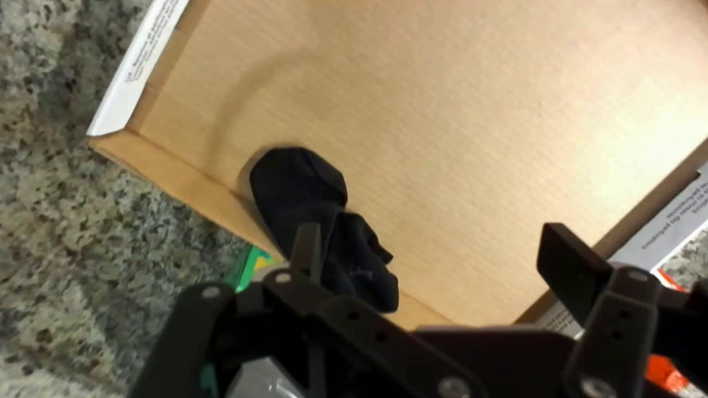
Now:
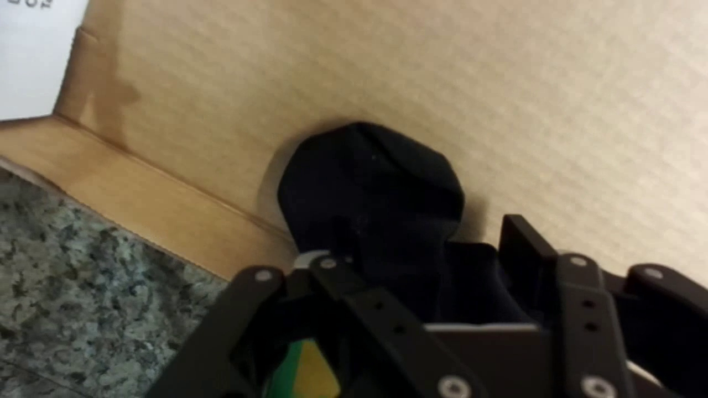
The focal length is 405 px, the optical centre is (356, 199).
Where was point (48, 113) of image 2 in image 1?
[123, 127]
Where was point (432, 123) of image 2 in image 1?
[334, 149]
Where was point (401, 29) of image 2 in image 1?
[319, 101]
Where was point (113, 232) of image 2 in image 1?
[148, 195]
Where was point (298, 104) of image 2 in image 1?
[263, 133]
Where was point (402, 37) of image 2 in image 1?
[319, 105]
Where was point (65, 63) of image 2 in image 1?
[137, 102]
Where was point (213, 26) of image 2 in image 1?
[220, 89]
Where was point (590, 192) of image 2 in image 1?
[415, 190]
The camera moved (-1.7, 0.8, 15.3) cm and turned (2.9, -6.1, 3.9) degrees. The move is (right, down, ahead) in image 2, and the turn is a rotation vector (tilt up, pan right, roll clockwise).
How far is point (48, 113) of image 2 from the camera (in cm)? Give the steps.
In image 1: (123, 127)
Lens distortion: small
Without the rotation = (123, 127) rotated by (-2.9, 6.1, -3.9) degrees = (175, 165)
Disparity in x = 175 - 48 = 127 px
Pixels from centre = 175 - 356 = -181 px
Depth = (focal length * move right - pixels from centre * move ahead) / disparity = (405 * (-1.7) - (-181) * 15.3) / 127 = (-688.5 - (-2769.3)) / 127 = 2080.8 / 127 = 16.4 cm
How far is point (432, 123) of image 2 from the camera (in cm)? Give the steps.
In image 1: (334, 149)
Lens distortion: small
Without the rotation = (334, 149) rotated by (-2.9, 6.1, -3.9) degrees = (374, 170)
Disparity in x = 374 - 432 = -58 px
Pixels from centre = 374 - 356 = 18 px
Depth = (focal length * move right - pixels from centre * move ahead) / disparity = (405 * (-1.7) - 18 * 15.3) / (-58) = (-688.5 - 275.4) / (-58) = -963.9 / (-58) = 16.6 cm
